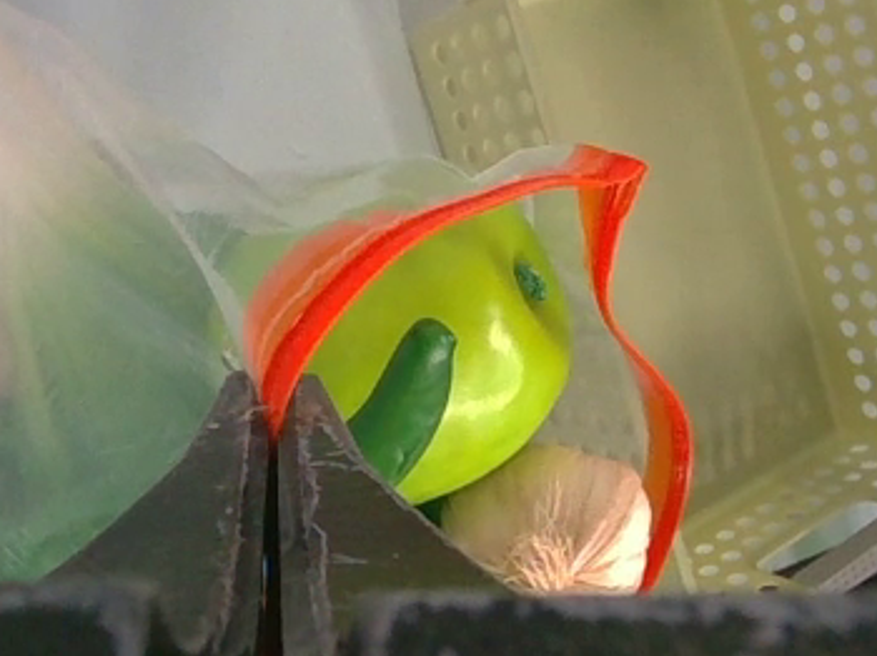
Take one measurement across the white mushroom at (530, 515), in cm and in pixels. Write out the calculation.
Real size ≈ 4.5 cm
Endpoints: (446, 505), (647, 530)
Size in the image = √((647 - 446)² + (530 - 505)²) = 203 px
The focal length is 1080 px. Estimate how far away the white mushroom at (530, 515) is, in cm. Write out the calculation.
Depth = focal length × real size / size in the image = 1080 × 4.5 / 203 = 23.9 cm
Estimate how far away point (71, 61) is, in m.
0.410
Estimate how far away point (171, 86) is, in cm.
42.8
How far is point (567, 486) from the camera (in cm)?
23.7
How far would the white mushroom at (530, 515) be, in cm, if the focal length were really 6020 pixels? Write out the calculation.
Depth = focal length × real size / size in the image = 6020 × 4.5 / 203 = 133.4 cm
